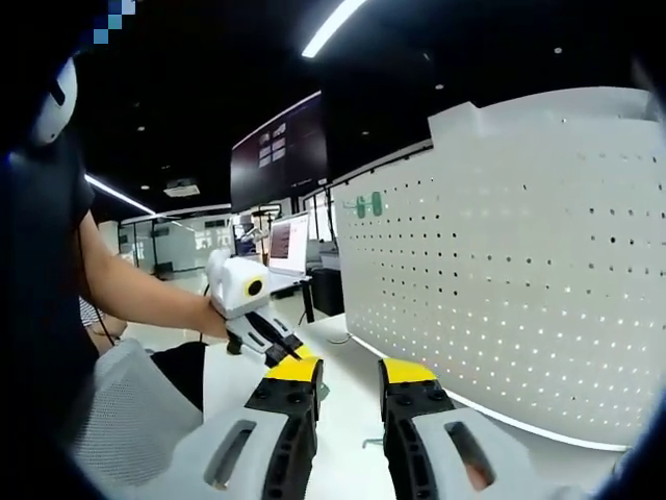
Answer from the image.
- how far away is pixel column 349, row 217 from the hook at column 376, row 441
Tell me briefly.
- approx 42 centimetres
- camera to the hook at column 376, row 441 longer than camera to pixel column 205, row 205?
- Nope
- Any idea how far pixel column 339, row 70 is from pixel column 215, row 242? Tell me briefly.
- My estimate is 486 centimetres.
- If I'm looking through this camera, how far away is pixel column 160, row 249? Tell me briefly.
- It's 422 centimetres away.
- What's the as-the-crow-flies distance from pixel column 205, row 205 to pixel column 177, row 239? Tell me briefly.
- Close to 116 centimetres.
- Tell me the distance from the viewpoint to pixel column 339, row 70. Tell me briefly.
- Close to 168 centimetres.
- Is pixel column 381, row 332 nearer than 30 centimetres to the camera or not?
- Nope
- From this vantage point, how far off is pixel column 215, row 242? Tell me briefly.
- Roughly 493 centimetres.
